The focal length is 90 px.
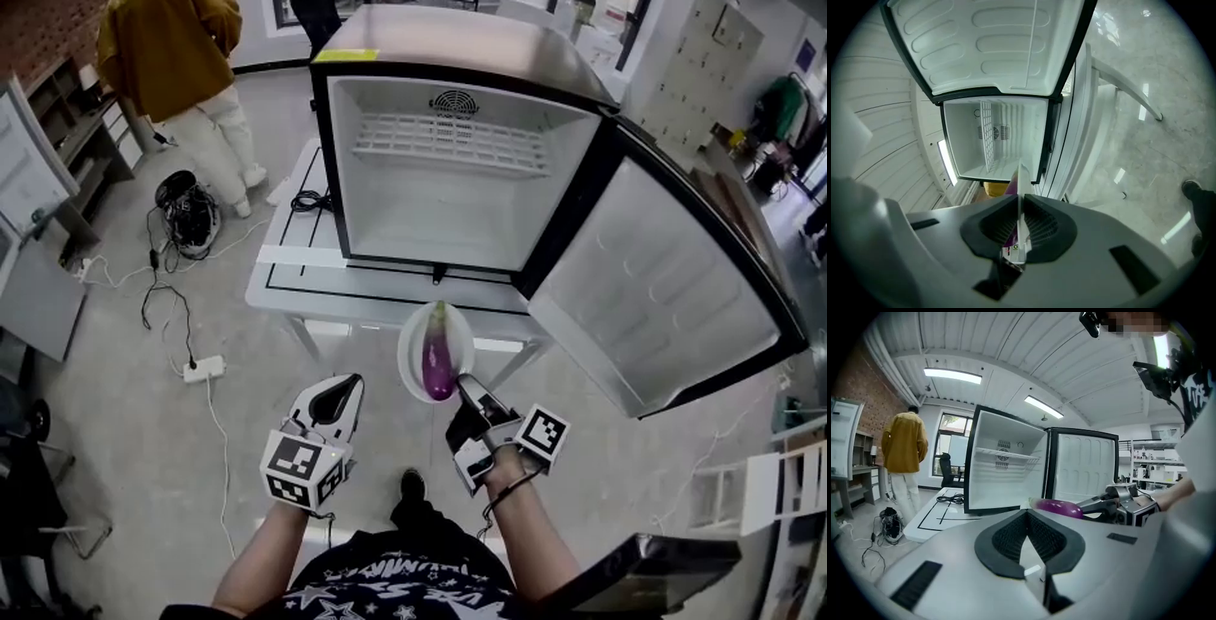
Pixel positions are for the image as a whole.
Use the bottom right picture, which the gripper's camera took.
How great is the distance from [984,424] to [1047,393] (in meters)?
2.162

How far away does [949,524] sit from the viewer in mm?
252

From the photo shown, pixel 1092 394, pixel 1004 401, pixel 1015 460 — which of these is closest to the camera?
pixel 1015 460

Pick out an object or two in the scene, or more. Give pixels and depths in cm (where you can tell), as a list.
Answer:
- eggplant [1059, 508]
- fridge [1006, 469]: 62.0 cm

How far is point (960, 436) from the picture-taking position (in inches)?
96.17

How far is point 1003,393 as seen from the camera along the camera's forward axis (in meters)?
1.996

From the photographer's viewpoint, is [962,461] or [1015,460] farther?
[962,461]

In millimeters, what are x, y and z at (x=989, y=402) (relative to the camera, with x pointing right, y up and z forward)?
(-1122, 1995, 2425)

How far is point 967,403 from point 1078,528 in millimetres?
3724

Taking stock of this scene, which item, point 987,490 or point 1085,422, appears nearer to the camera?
point 987,490

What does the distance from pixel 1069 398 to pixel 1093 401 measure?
2.186ft

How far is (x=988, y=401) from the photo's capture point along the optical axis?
93.10 inches

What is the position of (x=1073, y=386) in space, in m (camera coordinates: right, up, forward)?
(1.098, 1.773, 1.492)

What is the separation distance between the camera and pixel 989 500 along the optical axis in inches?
16.67

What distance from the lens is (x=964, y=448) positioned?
250.9 centimetres

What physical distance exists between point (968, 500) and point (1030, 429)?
46.5cm

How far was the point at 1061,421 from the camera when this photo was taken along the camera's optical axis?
10.120 ft

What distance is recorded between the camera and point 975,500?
37.8 centimetres
